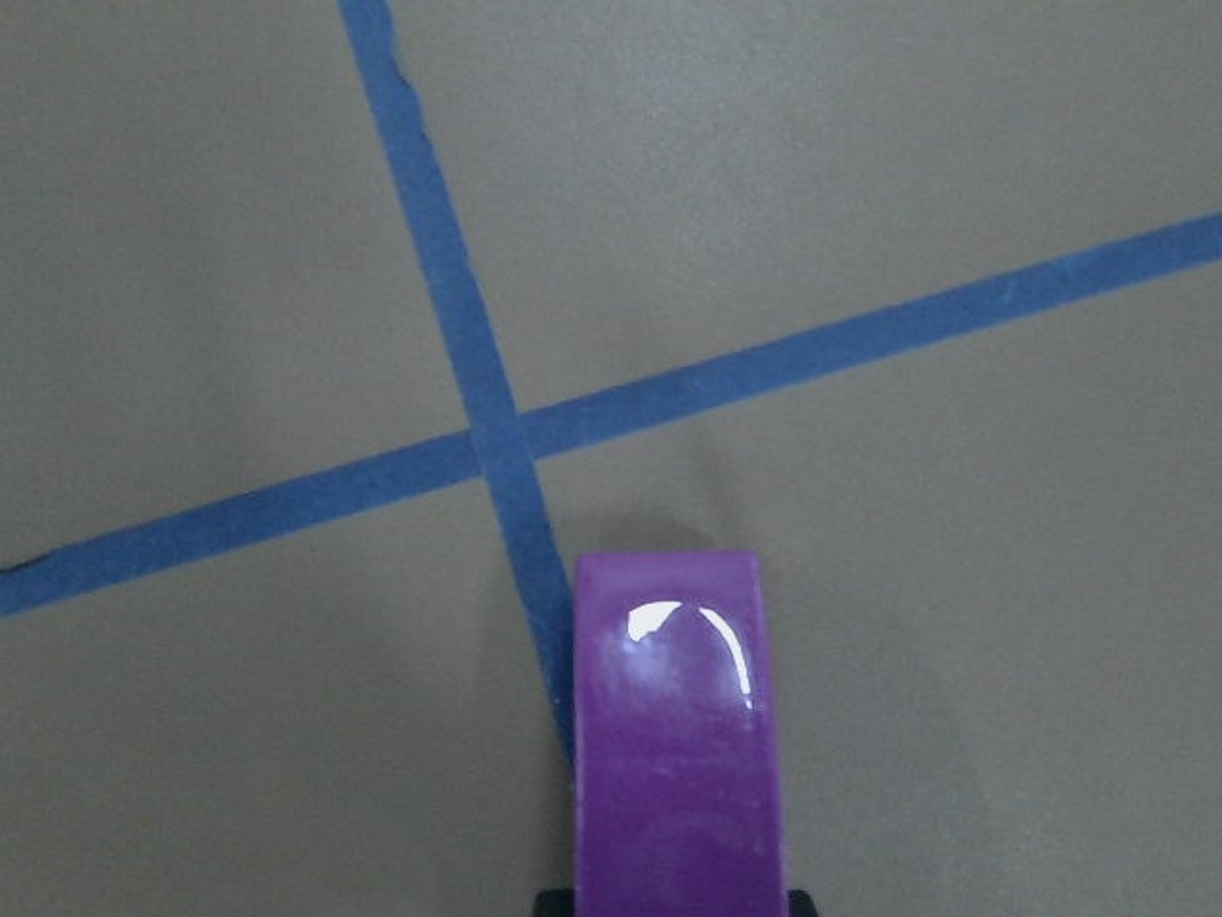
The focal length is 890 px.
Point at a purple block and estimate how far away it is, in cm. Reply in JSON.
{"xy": [676, 730], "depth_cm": 14.3}
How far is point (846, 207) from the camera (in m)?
0.19
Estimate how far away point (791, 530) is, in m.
0.18
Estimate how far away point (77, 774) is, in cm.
16.6
